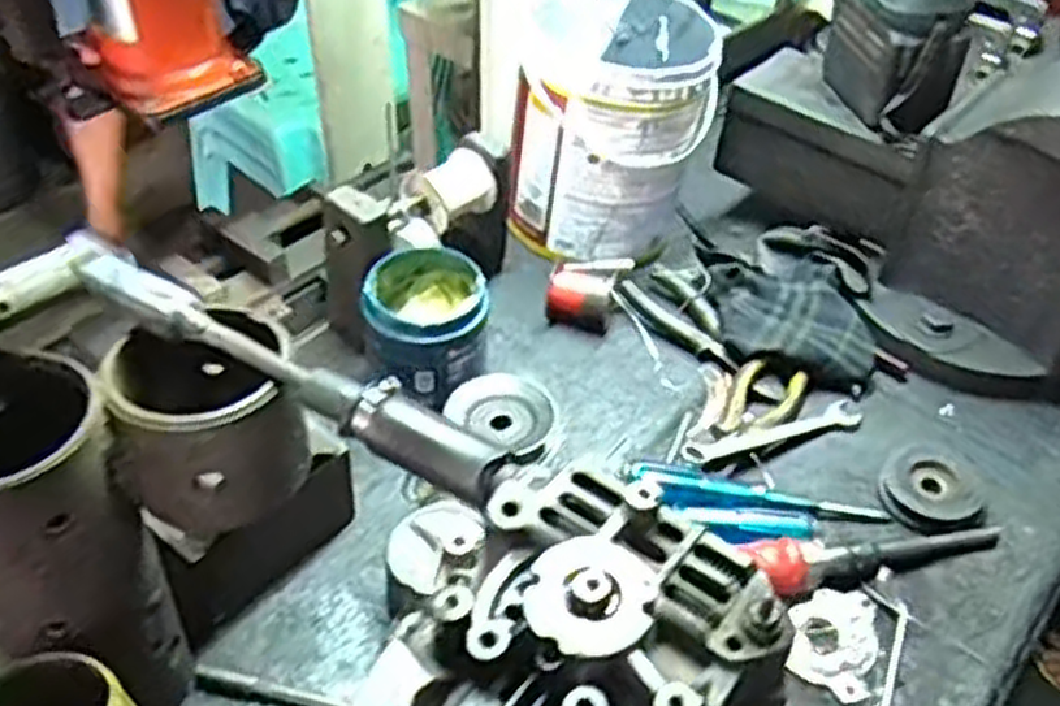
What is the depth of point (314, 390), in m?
0.463
